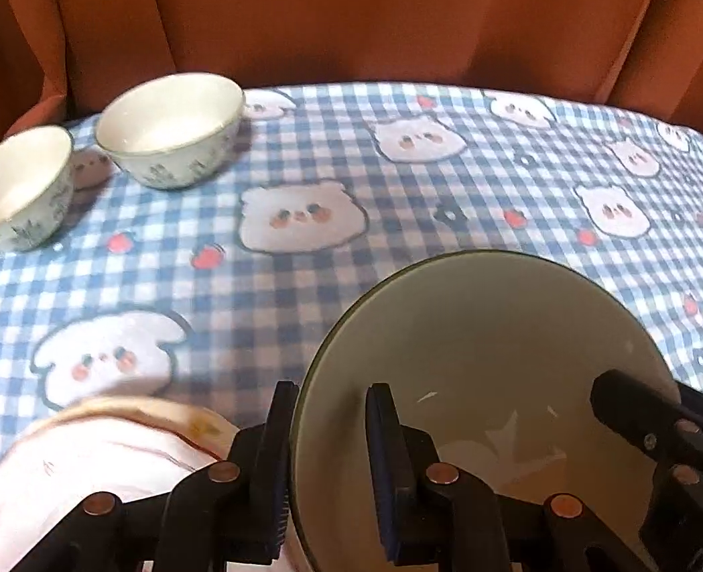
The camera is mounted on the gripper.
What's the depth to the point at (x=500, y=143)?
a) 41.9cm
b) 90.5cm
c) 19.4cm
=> a
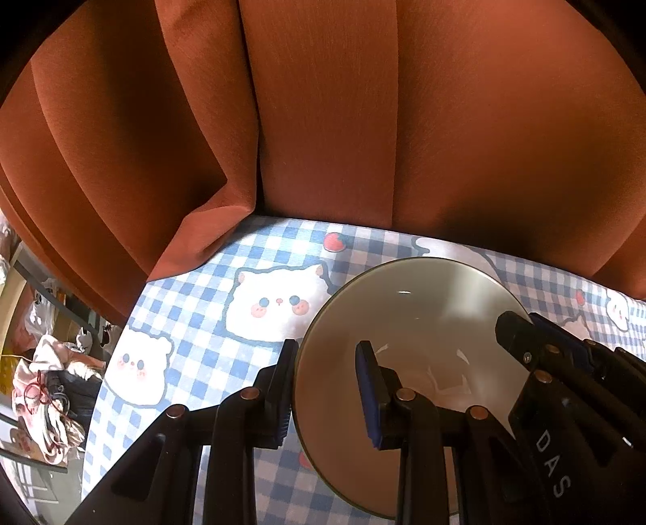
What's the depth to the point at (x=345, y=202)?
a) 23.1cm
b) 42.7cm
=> a
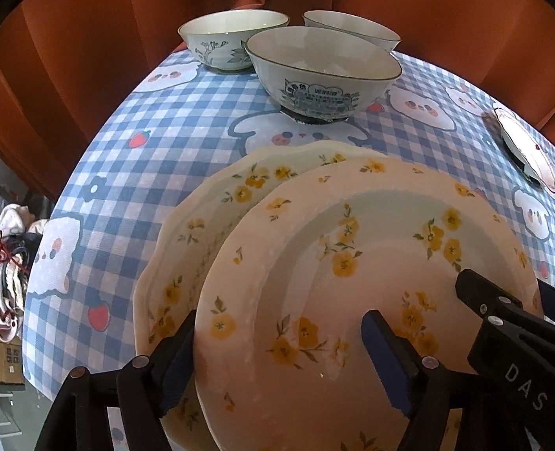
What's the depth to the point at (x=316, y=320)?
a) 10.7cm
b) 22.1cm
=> a
